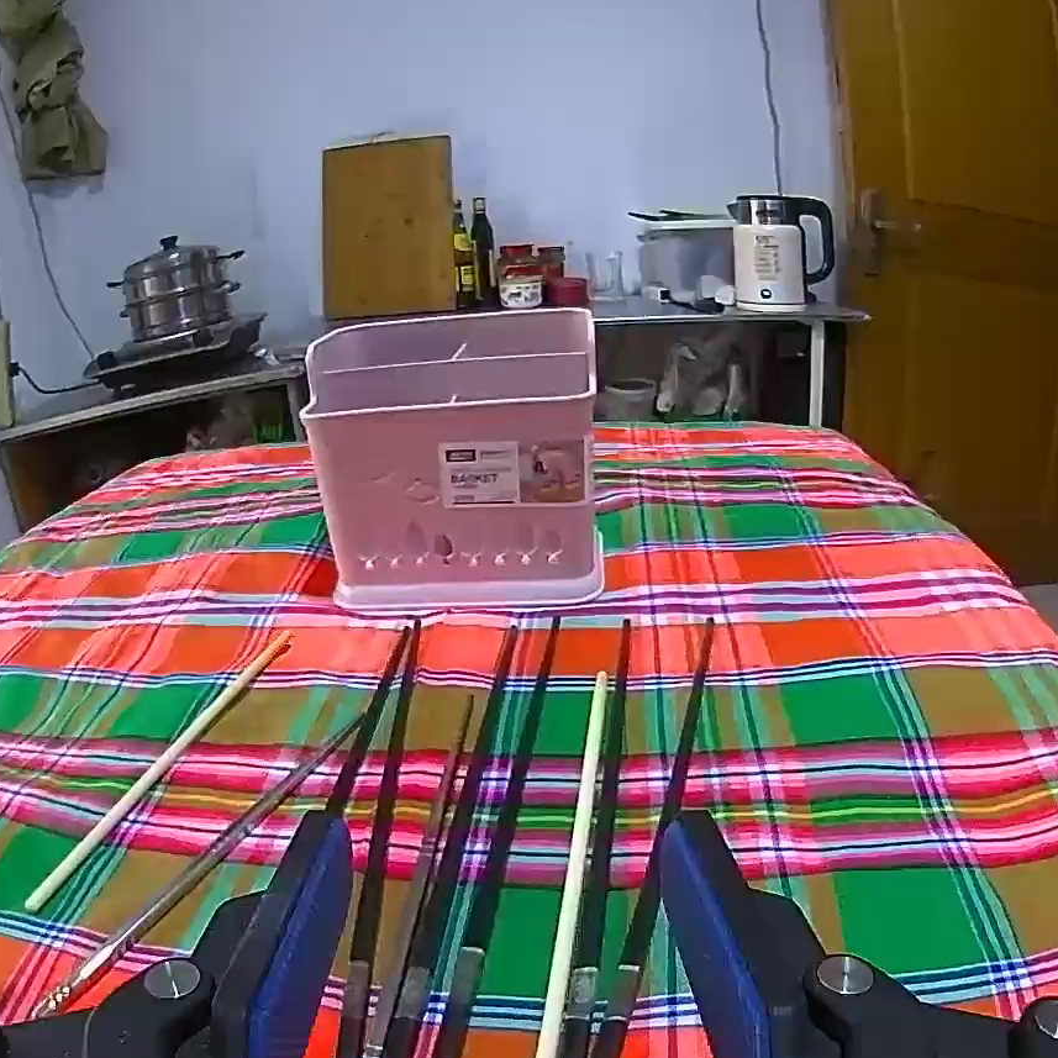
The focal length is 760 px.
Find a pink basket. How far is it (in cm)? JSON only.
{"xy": [454, 426], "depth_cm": 35.0}
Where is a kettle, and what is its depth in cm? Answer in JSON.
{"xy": [769, 248], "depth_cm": 124.3}
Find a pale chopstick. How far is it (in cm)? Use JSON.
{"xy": [214, 710], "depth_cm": 32.5}
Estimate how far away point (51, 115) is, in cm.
127.4
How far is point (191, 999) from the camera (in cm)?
7.1
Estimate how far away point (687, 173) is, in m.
1.54
